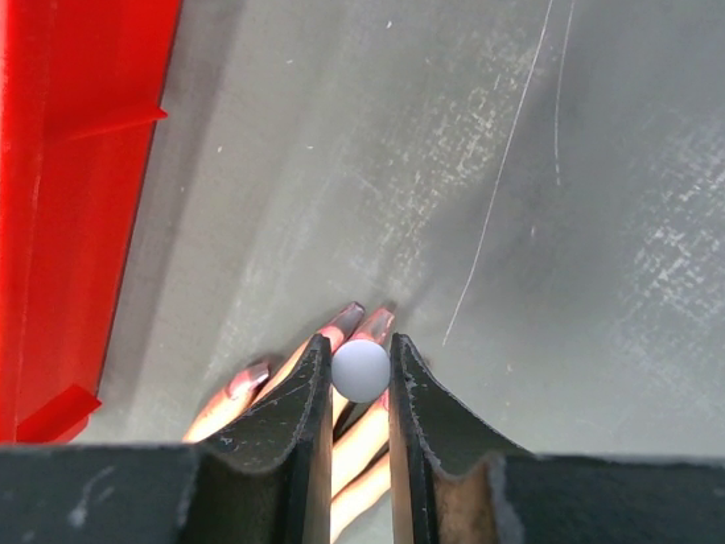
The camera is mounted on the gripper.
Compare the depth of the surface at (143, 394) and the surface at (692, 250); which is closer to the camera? the surface at (692, 250)
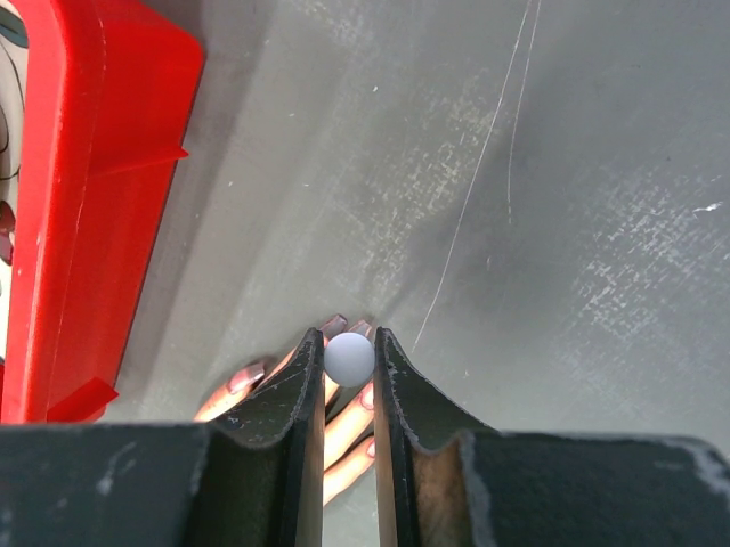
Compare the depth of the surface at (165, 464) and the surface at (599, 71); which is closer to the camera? the surface at (165, 464)
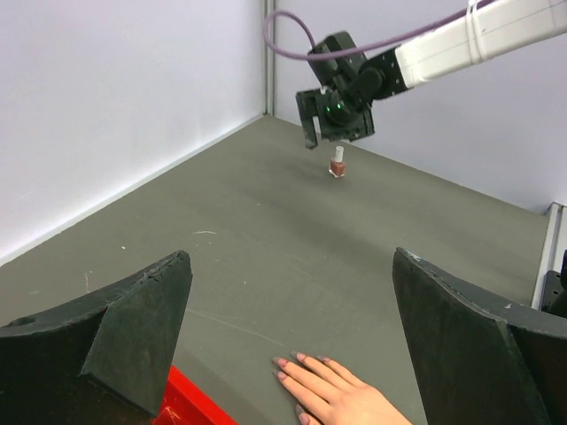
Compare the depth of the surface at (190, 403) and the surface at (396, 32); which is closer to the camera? the surface at (190, 403)
